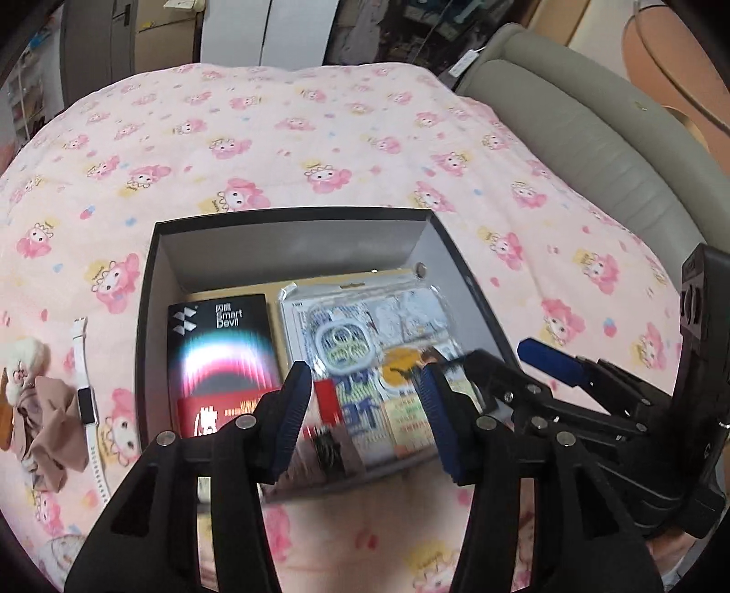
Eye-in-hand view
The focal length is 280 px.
Q1. Checking: how far is the surface at (597, 245) from my camera right now in millimetres?
A1. 379 mm

Q2. Give the depth of the Smart Devil carton relative to the camera. Use millimetres.
A2. 218 mm

Q3. Are the camera and the black box near (292, 215) separated by more than 100 mm? (Y/N)
A3. Y

